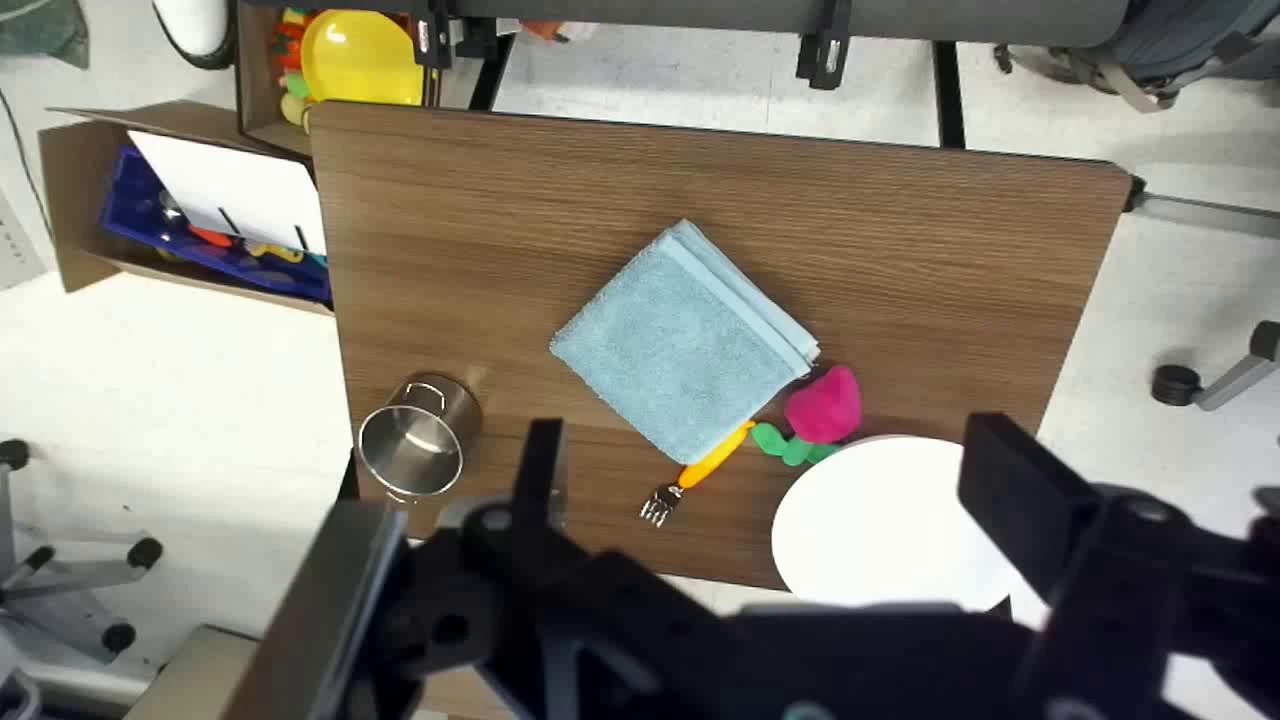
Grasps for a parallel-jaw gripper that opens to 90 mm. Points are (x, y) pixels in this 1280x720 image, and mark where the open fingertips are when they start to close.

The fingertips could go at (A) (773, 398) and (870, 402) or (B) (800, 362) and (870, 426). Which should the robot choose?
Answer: A

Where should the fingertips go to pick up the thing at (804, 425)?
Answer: [[780, 423], [869, 368]]

